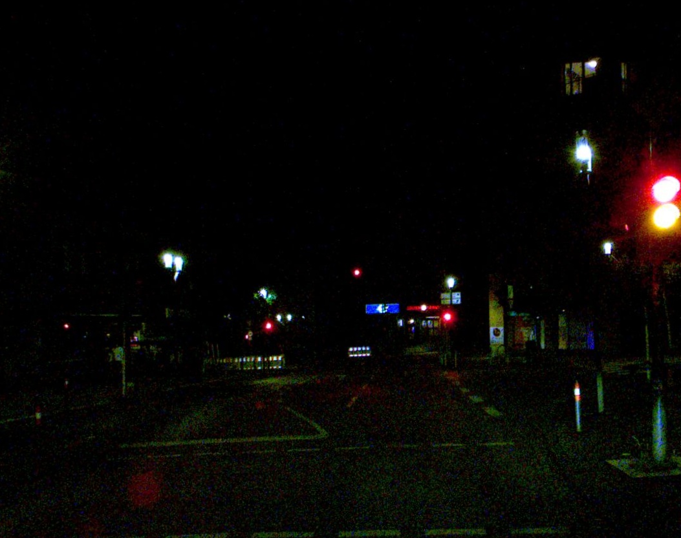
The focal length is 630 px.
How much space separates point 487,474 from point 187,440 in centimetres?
595

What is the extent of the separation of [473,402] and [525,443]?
239 inches

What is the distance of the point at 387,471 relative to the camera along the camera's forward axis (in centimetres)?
709

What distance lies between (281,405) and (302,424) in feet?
15.6

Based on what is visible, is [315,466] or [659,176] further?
[315,466]

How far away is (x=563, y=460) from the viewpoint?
23.8 ft

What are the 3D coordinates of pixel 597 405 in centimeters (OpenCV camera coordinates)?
(485, 252, 1124)

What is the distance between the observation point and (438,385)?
20.6 metres

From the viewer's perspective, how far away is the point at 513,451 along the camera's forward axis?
8152 millimetres

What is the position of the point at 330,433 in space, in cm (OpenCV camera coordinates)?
(-17, 277, 1053)

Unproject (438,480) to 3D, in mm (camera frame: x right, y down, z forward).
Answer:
(1068, 2266, 6559)

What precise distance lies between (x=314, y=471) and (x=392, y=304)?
5527cm

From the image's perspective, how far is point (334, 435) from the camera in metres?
10.3

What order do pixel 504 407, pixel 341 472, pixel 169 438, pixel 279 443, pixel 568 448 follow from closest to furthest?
pixel 341 472
pixel 568 448
pixel 279 443
pixel 169 438
pixel 504 407

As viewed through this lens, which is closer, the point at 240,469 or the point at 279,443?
the point at 240,469

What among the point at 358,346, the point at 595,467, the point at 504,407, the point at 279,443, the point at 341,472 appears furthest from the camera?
the point at 358,346

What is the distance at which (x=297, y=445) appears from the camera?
31.1 feet

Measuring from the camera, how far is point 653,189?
21.6ft

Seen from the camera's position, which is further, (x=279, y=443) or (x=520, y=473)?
(x=279, y=443)

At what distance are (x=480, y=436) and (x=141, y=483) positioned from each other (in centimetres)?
498

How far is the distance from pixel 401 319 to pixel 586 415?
166 feet

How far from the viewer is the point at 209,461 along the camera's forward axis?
8.41 meters

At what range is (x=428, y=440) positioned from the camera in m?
9.41
